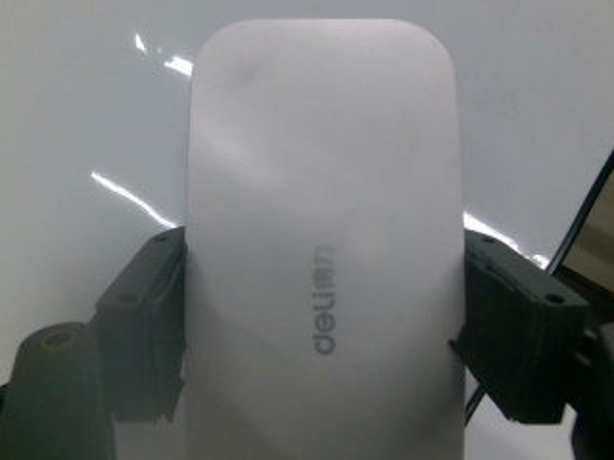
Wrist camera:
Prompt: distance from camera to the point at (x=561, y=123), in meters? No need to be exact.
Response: 0.15 meters.

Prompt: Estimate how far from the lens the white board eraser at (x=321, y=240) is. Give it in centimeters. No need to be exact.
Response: 9 centimeters.

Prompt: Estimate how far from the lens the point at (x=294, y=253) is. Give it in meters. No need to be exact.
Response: 0.09 meters.

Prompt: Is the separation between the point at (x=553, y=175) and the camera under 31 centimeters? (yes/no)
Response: Yes.

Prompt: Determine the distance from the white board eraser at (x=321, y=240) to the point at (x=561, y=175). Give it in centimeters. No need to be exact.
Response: 10 centimeters.

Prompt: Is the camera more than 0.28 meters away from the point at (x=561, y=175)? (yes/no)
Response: No.

